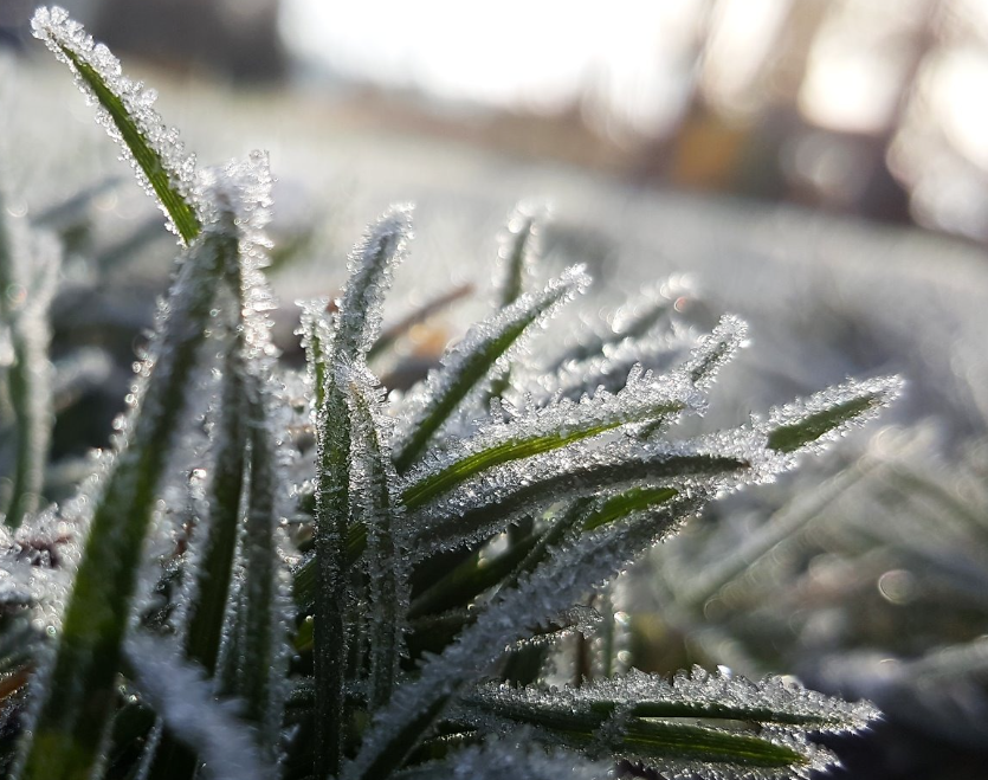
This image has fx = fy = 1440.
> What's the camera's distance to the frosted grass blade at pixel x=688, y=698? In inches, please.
It's 3.9 in away.
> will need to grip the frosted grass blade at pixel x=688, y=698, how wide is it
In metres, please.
It measures about 0.003 m.
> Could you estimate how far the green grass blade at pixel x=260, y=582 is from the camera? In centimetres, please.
Approximately 8.7 cm.
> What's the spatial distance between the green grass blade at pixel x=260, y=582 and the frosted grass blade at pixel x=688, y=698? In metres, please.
Approximately 0.031 m.
